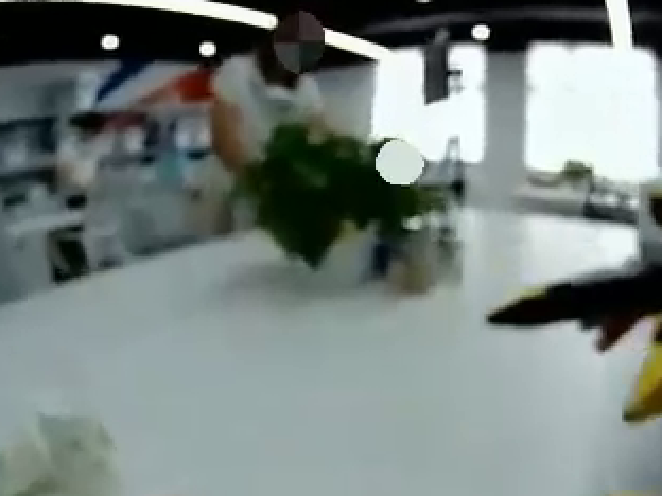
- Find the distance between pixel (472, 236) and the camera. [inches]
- 51.9 inches
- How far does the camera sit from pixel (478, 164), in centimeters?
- 546.9 centimeters
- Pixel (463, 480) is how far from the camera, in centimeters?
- 31.2 centimeters
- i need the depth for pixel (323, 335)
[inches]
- 24.3 inches
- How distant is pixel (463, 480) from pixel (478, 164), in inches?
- 220.1 inches
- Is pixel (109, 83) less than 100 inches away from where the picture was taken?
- no
